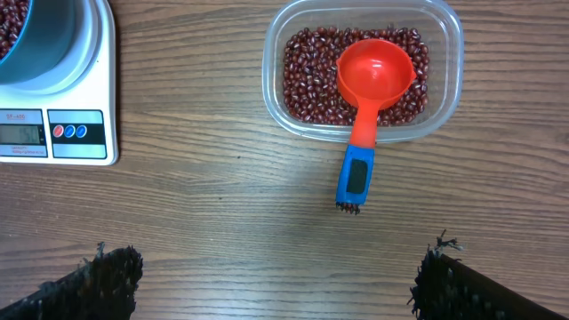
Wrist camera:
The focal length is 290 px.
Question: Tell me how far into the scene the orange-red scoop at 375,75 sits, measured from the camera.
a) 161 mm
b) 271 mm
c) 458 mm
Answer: b

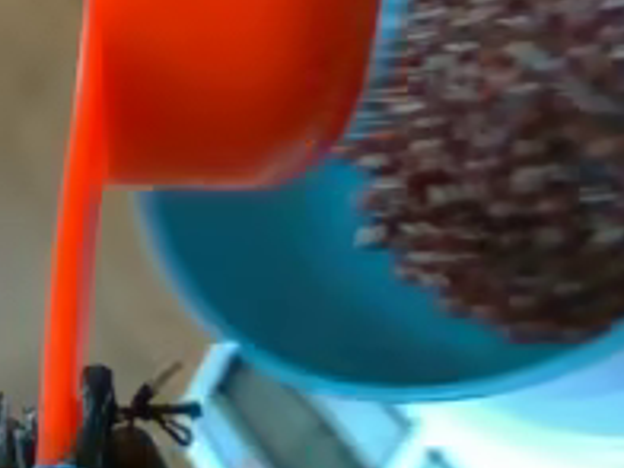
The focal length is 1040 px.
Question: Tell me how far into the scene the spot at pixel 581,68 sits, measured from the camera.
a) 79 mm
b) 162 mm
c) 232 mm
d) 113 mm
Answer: c

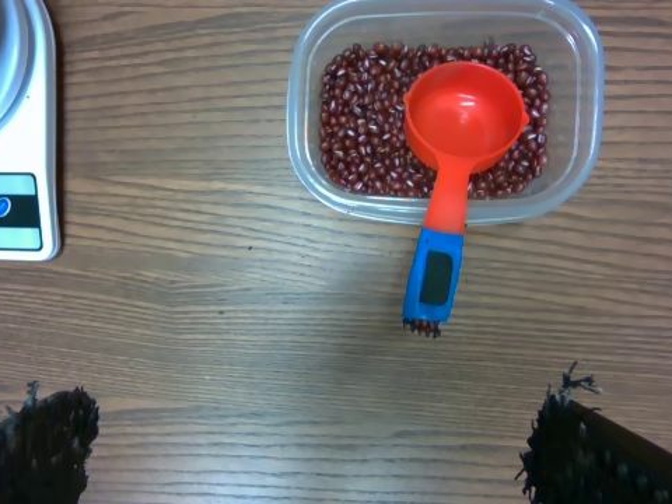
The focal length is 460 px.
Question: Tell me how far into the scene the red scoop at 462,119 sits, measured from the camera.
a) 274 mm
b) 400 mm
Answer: a

